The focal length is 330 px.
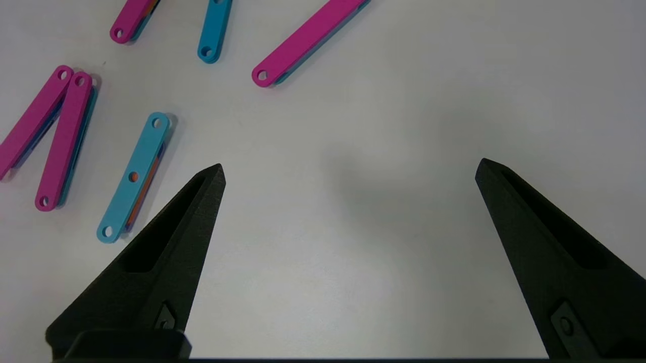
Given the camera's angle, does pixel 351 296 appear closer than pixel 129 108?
Yes

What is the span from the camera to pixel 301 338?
251 millimetres

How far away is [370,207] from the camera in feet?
0.843

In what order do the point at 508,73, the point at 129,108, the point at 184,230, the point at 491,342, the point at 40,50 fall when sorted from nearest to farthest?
the point at 184,230 < the point at 491,342 < the point at 508,73 < the point at 129,108 < the point at 40,50

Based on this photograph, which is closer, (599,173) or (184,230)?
(184,230)

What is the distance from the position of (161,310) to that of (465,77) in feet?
0.865

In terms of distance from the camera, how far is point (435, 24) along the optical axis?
0.269 meters

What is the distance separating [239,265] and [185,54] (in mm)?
197

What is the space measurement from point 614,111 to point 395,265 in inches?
7.85

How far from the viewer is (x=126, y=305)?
68 mm

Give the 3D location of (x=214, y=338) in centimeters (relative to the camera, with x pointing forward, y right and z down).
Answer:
(26.0, -8.8, 12.2)

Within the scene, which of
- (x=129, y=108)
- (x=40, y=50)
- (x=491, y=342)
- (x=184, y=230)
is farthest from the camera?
(x=40, y=50)

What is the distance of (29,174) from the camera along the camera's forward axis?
30.4cm

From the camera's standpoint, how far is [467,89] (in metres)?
0.259

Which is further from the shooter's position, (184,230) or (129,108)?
(129,108)

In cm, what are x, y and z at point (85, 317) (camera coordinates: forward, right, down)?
(6.6, -4.9, 2.7)

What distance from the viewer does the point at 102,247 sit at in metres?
0.285

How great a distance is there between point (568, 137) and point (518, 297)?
0.408 ft

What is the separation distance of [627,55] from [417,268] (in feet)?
0.738

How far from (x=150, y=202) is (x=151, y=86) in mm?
107

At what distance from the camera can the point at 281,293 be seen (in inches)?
10.14

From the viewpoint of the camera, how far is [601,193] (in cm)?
23.6

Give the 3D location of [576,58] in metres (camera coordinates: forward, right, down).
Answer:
(0.251, 0.193, -0.098)
